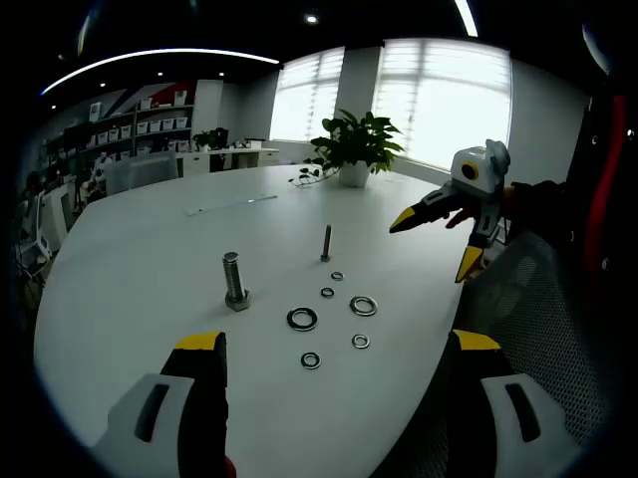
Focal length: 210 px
Operator: Based on this photo, what's the distance between the spot at <449, 131> and the spot at <387, 320>, in m?
Robot: About 2.473 m, straight-line.
Operator: Find the real distance, not the image one, between the spot at <190, 260> and the spot at <220, 348>. [m]
Robot: Around 0.272 m.
Operator: Along the viewing direction, how far away is the spot at <317, 113>, in m?
Robot: 3.050 m from the camera.
Operator: Given the spot at <220, 348> and the spot at <449, 131>, return the one farther from the camera.
Robot: The spot at <449, 131> is the farther one.
Operator: Verify: the spot at <190, 260> has smaller depth from the camera than the spot at <387, 320>.
Robot: No.
Operator: Where along the depth axis is the spot at <363, 234>, counting from the camera, in m?
Robot: 0.470 m or so.
Operator: Report the depth value at the spot at <423, 147>. [m]
Robot: About 2.149 m.
